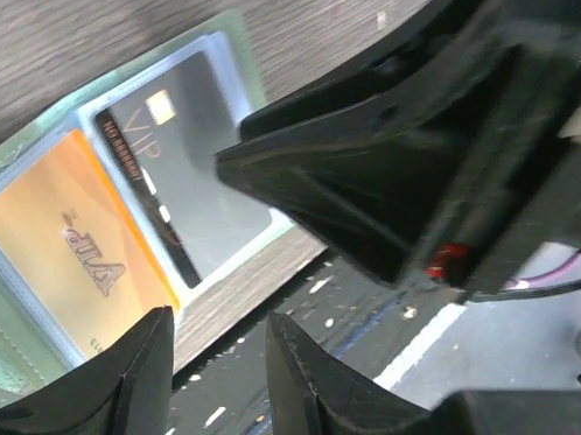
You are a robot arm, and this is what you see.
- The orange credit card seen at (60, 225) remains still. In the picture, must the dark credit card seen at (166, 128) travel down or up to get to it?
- Down
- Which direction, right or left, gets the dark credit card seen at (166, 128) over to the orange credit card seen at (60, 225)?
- Left
